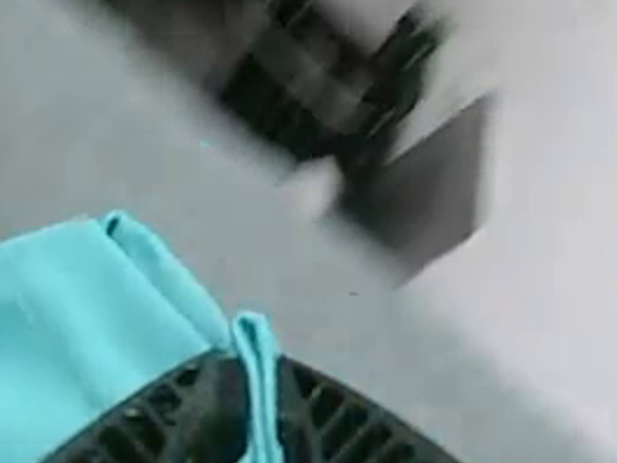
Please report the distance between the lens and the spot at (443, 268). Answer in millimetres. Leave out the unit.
1256
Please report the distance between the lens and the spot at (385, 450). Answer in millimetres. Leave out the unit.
113
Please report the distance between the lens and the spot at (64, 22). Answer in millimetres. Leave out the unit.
508
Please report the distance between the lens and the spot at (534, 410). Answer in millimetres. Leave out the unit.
568
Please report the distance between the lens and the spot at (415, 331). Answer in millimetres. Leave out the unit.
542
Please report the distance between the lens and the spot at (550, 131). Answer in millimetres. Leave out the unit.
1241
